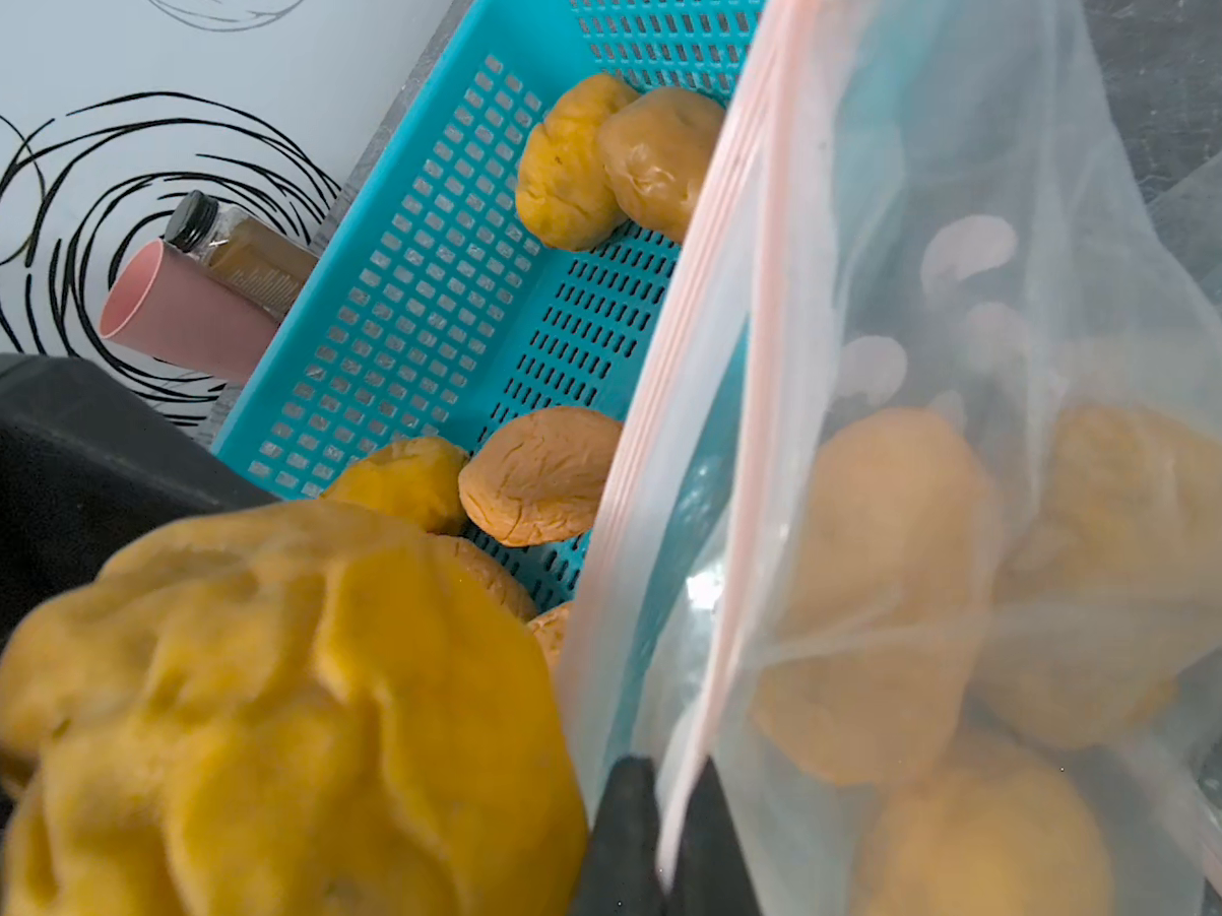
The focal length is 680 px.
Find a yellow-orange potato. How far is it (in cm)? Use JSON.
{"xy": [532, 480], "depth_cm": 28.3}
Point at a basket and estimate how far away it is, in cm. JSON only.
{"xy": [451, 328], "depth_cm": 39.4}
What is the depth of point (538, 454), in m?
0.285
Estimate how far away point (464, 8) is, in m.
0.620
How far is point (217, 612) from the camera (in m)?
0.080
